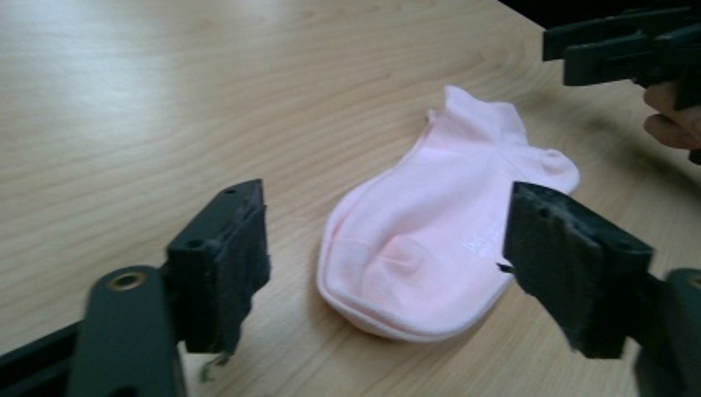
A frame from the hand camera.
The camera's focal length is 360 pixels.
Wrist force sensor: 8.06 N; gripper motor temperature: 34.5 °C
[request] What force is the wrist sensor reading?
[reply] The wrist force sensor reads 8.06 N.
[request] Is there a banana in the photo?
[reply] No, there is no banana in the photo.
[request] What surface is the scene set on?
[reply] A light wood-grain tabletop
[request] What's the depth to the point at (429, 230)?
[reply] Around 164 mm
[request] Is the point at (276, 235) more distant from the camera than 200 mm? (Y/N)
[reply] N
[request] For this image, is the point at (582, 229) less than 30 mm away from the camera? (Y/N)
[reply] N
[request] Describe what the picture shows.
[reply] A soft pale pink fabric item lies between the dark jaws of a gripper, with part of another dark device and some fingertips at the upper right.
